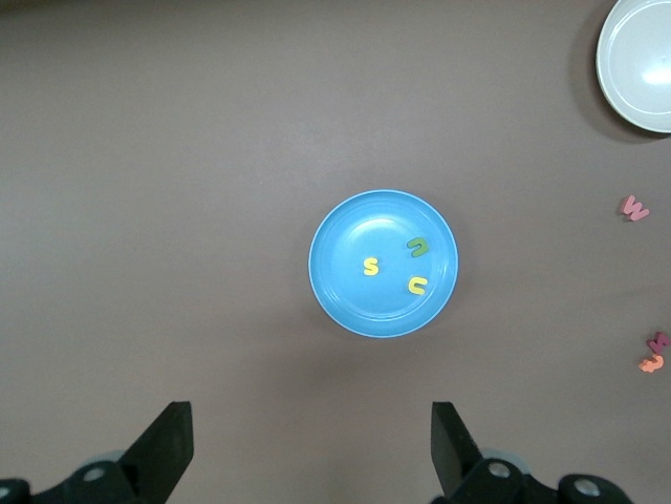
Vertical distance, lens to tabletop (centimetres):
55.7
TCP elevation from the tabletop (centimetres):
40.1
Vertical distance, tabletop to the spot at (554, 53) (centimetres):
0.0
